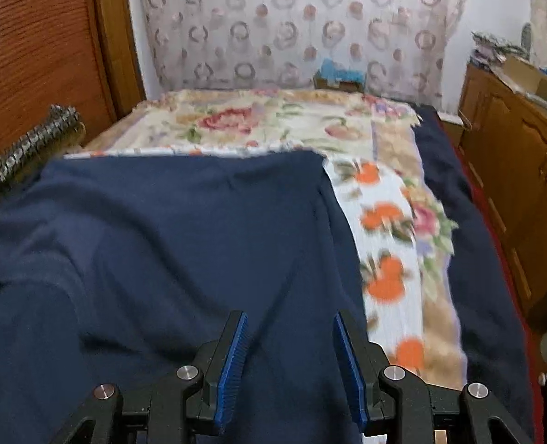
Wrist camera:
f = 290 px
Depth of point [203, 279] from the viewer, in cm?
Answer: 16.2 cm
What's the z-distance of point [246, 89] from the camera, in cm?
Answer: 193.4 cm
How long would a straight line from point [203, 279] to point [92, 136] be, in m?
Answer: 1.290 m
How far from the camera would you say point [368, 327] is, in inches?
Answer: 6.0 in
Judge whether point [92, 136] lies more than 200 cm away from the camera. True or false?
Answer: False
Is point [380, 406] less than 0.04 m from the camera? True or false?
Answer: False
